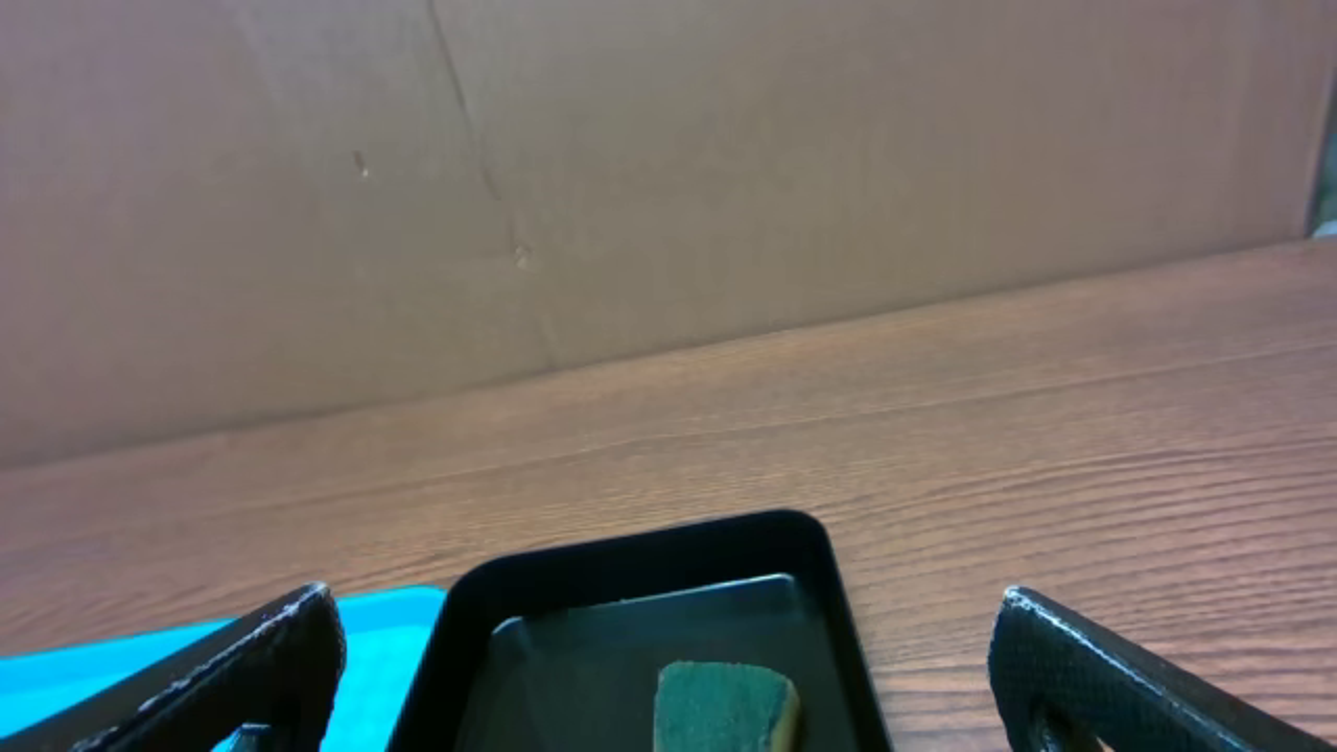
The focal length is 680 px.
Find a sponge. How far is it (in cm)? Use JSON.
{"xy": [725, 702], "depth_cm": 25.7}
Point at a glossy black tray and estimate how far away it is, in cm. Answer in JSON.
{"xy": [569, 619], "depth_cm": 35.2}
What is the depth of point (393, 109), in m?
0.553
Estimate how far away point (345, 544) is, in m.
0.470
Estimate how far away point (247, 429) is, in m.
0.703
